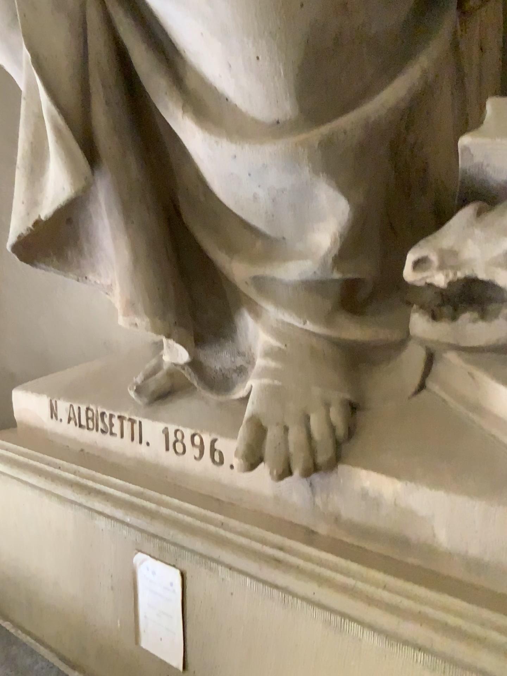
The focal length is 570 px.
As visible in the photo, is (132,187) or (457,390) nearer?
(457,390)

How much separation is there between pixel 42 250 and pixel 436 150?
850 millimetres

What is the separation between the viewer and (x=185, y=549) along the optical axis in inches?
42.6

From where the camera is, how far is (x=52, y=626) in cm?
142

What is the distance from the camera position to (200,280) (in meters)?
1.23

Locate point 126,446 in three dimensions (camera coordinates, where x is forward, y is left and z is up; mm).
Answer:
(1307, 295, -255)

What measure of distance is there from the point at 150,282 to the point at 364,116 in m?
0.47

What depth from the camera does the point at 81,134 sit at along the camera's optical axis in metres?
1.05

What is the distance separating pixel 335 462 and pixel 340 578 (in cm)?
18

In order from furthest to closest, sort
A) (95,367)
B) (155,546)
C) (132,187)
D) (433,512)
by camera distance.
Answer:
(95,367) → (155,546) → (132,187) → (433,512)

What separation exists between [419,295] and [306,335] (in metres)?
0.24

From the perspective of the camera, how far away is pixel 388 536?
2.98 feet

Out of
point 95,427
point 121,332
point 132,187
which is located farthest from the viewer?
point 121,332

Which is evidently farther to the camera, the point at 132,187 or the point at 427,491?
the point at 132,187

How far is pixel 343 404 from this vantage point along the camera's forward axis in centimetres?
101

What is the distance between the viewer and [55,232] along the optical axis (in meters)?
1.14

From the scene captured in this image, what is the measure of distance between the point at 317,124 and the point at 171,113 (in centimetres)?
25

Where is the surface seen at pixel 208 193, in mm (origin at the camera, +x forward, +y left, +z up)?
(1104, 90, 279)

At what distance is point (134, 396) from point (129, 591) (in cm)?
42

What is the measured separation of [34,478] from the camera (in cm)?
143

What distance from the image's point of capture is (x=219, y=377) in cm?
125

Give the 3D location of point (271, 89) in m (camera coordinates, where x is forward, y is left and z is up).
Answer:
(0.85, -0.03, 0.37)

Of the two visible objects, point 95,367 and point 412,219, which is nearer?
point 412,219
